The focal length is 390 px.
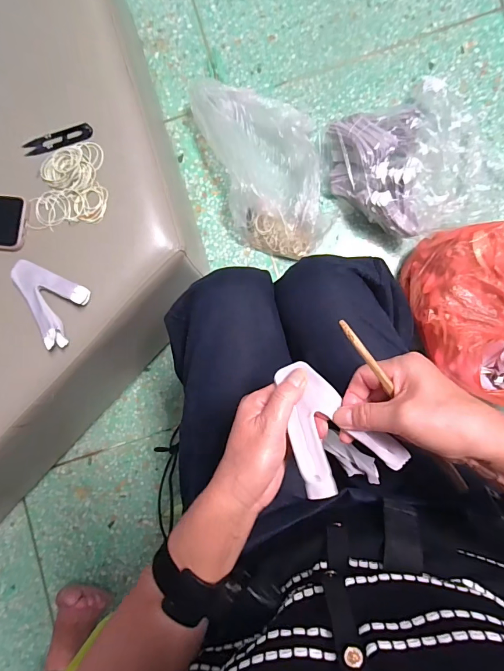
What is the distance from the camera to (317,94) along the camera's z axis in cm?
92.9

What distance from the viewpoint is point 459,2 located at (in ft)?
3.059

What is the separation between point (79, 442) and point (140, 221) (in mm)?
572

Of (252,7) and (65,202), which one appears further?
(252,7)

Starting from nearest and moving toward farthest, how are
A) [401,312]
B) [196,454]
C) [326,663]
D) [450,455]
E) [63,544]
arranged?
[326,663], [450,455], [196,454], [401,312], [63,544]

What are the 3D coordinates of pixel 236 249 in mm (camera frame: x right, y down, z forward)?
(-36, -203, 907)

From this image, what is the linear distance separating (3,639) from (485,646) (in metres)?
1.056

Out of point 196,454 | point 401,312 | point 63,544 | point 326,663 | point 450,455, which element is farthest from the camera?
point 63,544

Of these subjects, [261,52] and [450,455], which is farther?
[261,52]

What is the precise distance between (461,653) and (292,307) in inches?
12.82

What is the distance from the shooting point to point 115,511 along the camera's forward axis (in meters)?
0.872

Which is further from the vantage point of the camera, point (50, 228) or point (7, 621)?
point (7, 621)

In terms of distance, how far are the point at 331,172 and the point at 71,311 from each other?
65.5cm

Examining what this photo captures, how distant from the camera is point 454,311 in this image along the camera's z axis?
68.2cm

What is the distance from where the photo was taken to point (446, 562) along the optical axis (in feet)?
1.101

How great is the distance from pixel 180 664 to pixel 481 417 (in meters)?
0.290

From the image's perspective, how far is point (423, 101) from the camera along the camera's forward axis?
84.2 centimetres

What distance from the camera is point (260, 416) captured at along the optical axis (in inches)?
12.59

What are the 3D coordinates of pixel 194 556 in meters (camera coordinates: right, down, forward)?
(-0.045, 0.174, 0.306)

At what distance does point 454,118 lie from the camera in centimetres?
86.9

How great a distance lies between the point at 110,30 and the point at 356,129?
484 millimetres

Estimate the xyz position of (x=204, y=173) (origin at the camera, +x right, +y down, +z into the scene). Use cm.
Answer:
(-11.4, -39.3, 92.8)

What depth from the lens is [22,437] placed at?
0.595 meters
